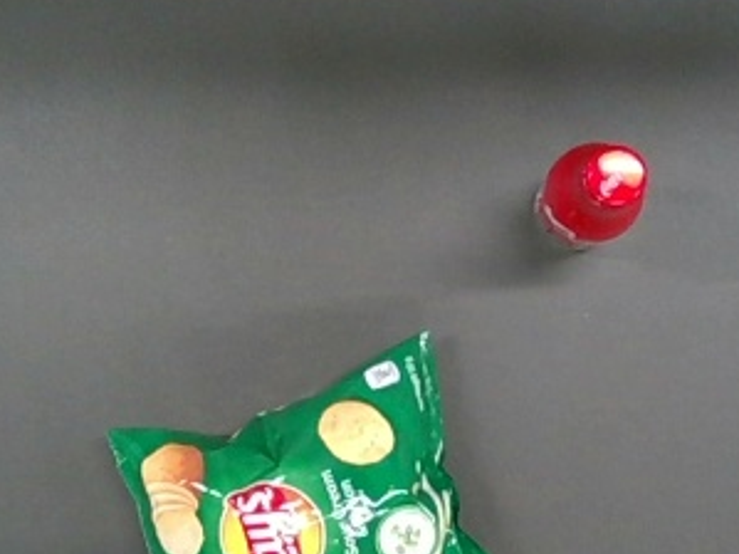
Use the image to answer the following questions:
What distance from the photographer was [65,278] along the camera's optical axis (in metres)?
0.606

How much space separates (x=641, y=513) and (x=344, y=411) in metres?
0.194

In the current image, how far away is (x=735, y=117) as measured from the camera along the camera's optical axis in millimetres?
575

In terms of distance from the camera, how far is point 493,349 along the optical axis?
581 mm

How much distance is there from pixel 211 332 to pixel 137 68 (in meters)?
0.163

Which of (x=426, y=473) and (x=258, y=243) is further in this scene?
(x=258, y=243)

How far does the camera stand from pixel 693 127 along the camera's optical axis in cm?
57.8

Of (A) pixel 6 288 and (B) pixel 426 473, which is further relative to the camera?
(A) pixel 6 288

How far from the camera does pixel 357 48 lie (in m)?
0.595

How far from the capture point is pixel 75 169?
23.94 inches

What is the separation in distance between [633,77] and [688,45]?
3.6 centimetres

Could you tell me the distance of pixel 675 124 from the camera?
57.8 cm

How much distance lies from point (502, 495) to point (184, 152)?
28.1 cm

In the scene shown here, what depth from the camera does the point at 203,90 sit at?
60.2 cm

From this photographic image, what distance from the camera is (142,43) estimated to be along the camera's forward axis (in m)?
0.606

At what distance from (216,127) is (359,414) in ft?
0.648

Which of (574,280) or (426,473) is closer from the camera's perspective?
(426,473)

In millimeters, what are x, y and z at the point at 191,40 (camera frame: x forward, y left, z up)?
(603, 105, 139)

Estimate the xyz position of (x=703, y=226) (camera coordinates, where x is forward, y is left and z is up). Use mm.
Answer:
(574, -198, 30)

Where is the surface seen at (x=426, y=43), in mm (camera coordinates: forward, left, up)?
(591, -34, 138)

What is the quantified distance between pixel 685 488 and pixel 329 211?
271mm
